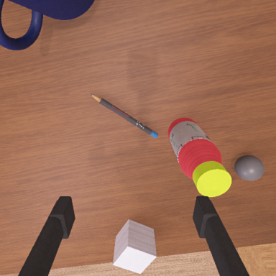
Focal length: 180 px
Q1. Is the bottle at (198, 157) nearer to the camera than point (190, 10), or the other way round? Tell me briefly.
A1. Of point (190, 10) and the bottle at (198, 157), nearest the camera position is the bottle at (198, 157).

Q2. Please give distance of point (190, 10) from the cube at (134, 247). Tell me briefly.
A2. As the crow flies, point (190, 10) to the cube at (134, 247) is 33.6 cm.

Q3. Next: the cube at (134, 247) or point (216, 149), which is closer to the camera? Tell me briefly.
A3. Between the cube at (134, 247) and point (216, 149), the one closer to the camera is point (216, 149).

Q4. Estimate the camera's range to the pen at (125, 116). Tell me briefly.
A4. The distance between the lens and the pen at (125, 116) is 24.9 cm.

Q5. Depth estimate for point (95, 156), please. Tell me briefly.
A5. Relative to the camera, point (95, 156) sits at a depth of 28.3 cm.

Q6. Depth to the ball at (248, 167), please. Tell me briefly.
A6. In this image, the depth of the ball at (248, 167) is roughly 25.7 cm.

